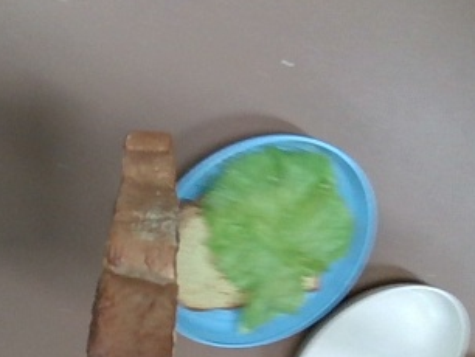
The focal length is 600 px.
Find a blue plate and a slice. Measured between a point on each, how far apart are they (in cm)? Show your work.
Blue plate: pixel (351, 267), depth ≈ 53.4 cm
Slice: pixel (131, 334), depth ≈ 12.2 cm
Difference across the image ≈ 16.9 cm
Depth difference = 53.4 - 12.2 = 41.2 cm
Total distance = √(difference across the image² + depth difference²) = √(16.9² + 41.2²) = 44.5 cm
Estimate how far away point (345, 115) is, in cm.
48.0
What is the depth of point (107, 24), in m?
0.396
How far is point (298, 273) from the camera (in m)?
0.521
